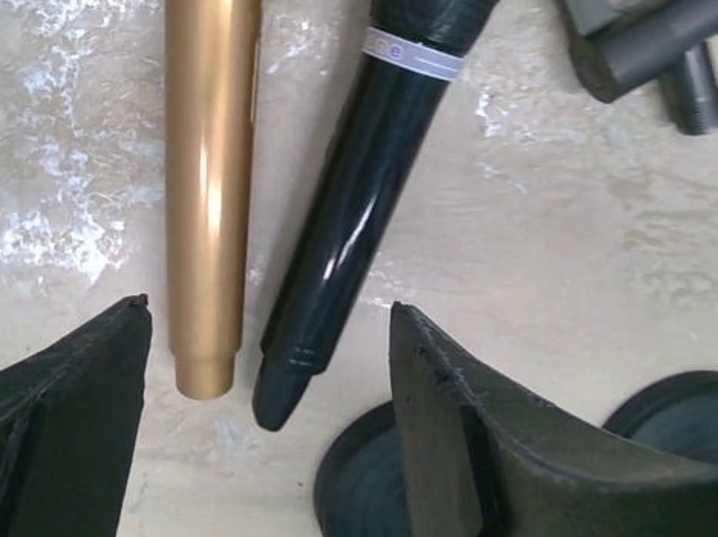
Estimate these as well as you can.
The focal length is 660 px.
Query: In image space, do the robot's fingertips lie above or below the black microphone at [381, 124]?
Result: In the picture, the robot's fingertips are below the black microphone at [381, 124].
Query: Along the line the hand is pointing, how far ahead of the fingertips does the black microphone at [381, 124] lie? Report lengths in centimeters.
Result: The along-axis distance from the fingertips to the black microphone at [381, 124] works out to 10.2 centimeters.
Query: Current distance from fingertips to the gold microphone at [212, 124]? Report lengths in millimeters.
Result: Distance from the claw tips to the gold microphone at [212, 124] is estimated at 99 millimeters.
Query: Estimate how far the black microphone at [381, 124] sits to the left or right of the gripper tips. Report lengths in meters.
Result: Seen from the wrist camera, the black microphone at [381, 124] is offset from the fingertips by 0.036 meters to the right.
